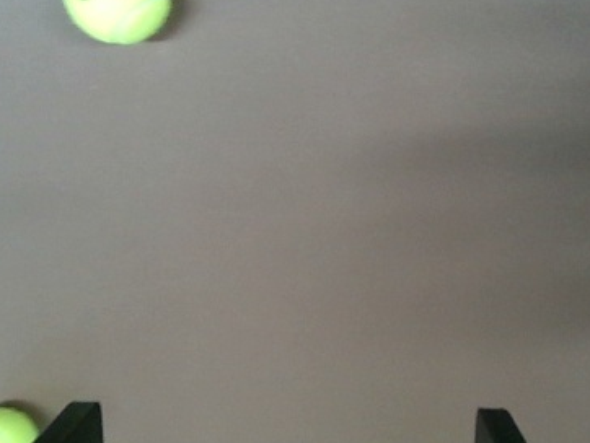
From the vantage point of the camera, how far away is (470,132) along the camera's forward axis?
501mm

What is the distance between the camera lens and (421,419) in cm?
61.0

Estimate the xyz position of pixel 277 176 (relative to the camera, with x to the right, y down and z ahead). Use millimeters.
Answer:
(-13, -37, 519)

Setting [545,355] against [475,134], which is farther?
[545,355]

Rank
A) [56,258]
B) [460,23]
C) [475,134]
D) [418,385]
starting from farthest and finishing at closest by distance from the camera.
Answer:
1. [418,385]
2. [56,258]
3. [475,134]
4. [460,23]

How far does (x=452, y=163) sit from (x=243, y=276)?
0.663 feet

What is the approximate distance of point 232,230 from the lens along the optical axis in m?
0.539

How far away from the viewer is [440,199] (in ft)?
1.716

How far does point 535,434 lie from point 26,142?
0.537 meters

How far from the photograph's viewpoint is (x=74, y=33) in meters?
0.481

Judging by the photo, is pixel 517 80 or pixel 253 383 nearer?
pixel 517 80

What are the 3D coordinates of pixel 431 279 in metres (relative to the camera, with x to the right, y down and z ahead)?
(0.120, 0.051, 0.552)

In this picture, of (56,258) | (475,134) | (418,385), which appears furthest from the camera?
(418,385)

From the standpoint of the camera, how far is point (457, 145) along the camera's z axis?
0.505m

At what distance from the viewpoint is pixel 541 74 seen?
1.578 feet

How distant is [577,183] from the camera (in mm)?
514

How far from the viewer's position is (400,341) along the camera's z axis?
0.577 m

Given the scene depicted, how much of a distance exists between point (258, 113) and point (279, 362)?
0.234 m

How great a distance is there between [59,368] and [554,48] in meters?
0.513

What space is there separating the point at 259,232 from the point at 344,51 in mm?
166

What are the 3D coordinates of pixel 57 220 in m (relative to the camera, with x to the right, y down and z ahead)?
(-0.198, -0.001, 0.540)
